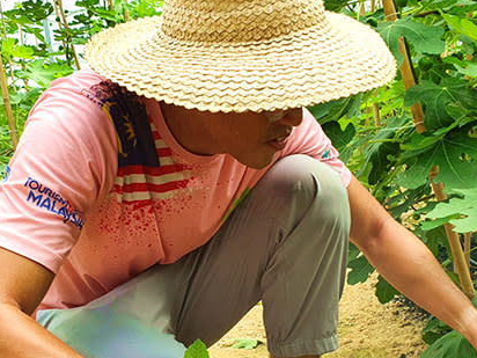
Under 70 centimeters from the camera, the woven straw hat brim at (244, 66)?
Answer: no
